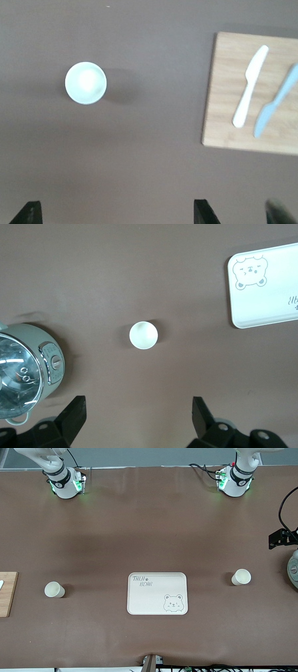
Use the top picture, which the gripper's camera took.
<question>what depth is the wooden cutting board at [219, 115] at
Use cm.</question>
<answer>54.2 centimeters</answer>
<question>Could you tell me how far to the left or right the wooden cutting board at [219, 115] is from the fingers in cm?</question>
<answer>Right 19.4 centimeters</answer>
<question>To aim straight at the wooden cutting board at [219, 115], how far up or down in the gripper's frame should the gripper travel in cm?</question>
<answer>Up 0.3 centimeters</answer>
